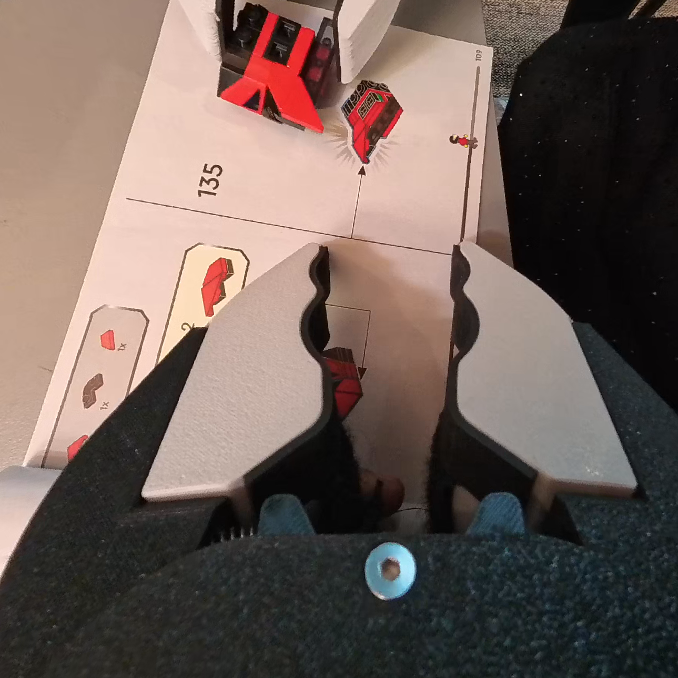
> Range to the point at (x=255, y=472)?
Depth: 7.0 cm.
> How much more distant than the point at (x=473, y=468) is the point at (x=615, y=326)?
By about 7.4 cm.
> Give the depth of the point at (x=35, y=129) relative to the camera.
14.7 cm from the camera.
> How far is the point at (x=566, y=323) from where the picture was taken?
Maybe 8.7 cm.
> Which is closest to the camera between the point at (x=279, y=438) and the point at (x=394, y=183)?
The point at (x=279, y=438) is closer.
> If I drew a straight line from the point at (x=615, y=326) to the point at (x=394, y=183), how long would it be?
Roughly 9.9 cm.
> Now find how far the point at (x=566, y=323) is from the point at (x=473, y=468).
I'd say 3.9 cm.
